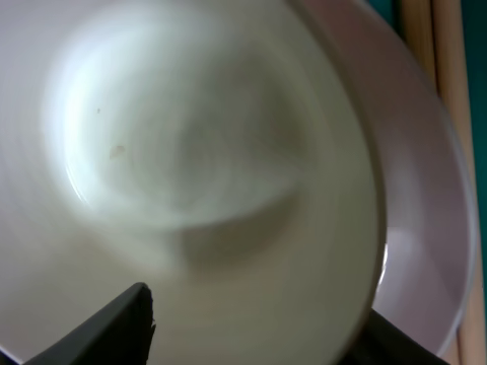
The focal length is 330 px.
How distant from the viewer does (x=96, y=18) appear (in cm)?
10.3

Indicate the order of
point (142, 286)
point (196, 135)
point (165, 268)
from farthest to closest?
1. point (165, 268)
2. point (196, 135)
3. point (142, 286)

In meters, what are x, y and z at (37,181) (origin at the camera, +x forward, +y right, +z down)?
(0.132, -0.084, -0.001)

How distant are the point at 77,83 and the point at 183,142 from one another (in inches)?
1.77

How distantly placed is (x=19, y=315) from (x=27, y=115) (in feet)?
0.263

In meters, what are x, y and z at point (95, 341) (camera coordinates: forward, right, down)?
(0.060, -0.028, 0.030)

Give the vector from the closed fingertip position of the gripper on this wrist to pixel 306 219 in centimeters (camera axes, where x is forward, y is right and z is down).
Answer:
(1.3, 2.3, -2.2)

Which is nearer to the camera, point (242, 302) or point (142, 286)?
point (142, 286)

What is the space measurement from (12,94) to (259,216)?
101mm

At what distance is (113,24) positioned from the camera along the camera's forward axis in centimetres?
10.4

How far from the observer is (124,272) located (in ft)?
0.445

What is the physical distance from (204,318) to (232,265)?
23 mm

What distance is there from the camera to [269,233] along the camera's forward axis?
116 millimetres

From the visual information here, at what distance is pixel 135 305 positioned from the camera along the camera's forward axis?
8.0 cm

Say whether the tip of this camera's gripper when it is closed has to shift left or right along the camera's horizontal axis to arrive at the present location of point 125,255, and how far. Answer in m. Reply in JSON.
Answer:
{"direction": "left", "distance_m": 0.047}

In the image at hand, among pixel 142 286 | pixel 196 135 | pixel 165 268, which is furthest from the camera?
pixel 165 268

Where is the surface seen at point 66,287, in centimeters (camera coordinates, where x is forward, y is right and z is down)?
(13.6, -7.4, 4.4)

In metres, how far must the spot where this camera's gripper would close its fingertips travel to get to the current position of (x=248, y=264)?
0.027

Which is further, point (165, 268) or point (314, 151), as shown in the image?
point (165, 268)

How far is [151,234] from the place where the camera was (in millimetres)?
130

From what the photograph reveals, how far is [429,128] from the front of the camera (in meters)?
0.092

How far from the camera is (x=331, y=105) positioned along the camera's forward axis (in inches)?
3.68

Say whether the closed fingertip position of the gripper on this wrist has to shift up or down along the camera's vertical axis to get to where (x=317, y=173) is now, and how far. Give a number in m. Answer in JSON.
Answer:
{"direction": "up", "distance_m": 0.037}

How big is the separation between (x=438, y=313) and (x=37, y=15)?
0.550 feet

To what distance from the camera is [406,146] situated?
9.6 cm

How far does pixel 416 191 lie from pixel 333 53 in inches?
1.93
